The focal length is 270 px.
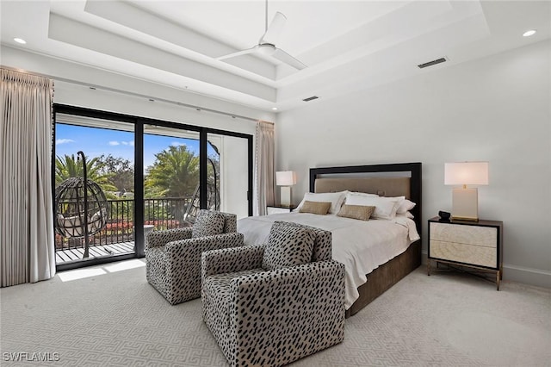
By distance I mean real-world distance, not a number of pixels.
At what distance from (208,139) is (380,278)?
12.5 feet

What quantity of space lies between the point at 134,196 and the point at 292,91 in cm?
323

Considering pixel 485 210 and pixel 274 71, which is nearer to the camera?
pixel 485 210

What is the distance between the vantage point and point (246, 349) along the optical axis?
1.64 m

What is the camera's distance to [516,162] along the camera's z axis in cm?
322

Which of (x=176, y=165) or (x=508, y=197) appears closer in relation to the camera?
(x=508, y=197)

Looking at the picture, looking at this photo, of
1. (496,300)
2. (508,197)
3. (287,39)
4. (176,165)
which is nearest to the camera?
(496,300)

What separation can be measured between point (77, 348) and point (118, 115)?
3.19m

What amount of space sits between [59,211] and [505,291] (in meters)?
5.54

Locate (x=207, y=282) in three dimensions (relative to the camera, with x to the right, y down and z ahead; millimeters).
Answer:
(-535, 771, 2131)

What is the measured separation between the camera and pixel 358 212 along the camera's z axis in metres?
3.64

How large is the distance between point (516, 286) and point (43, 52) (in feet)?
20.2

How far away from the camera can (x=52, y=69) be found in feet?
11.0

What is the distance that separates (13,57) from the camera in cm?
312

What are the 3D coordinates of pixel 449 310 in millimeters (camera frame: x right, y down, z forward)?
(1610, 1173, 2516)

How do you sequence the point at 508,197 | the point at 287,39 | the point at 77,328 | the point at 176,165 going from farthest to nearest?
1. the point at 176,165
2. the point at 287,39
3. the point at 508,197
4. the point at 77,328

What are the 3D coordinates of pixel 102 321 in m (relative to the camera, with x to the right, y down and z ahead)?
(-1.47, 1.17, 2.31)

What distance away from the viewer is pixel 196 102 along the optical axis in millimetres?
4750

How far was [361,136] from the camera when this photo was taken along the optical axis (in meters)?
4.66

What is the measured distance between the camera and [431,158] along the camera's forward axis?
388 centimetres

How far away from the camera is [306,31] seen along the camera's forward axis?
3.74m

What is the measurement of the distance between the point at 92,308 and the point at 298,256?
2063mm

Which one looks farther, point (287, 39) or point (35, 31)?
point (287, 39)
